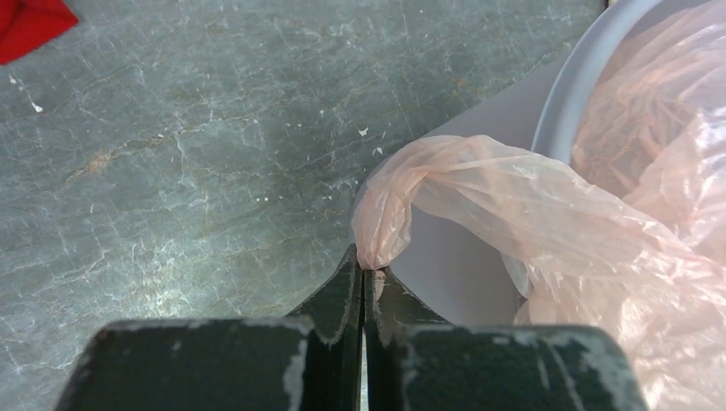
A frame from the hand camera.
The spot at [316, 126] and the spot at [136, 159]: which one is nearer to the camera? spot at [136, 159]
Estimate the camera's range to the spot at [91, 116]. Measure in cm. Leave out the unit. 29.5
The spot at [316, 126] is how far from the spot at [33, 384]? Measure in cm. Leave out the unit. 30.5
What's the depth of the spot at [259, 20] in this frame? Measure in cm. Leave out the unit. 34.3
From this vantage point, how far off is the spot at [380, 241]? Measure in cm. Leave out the unit. 11.8
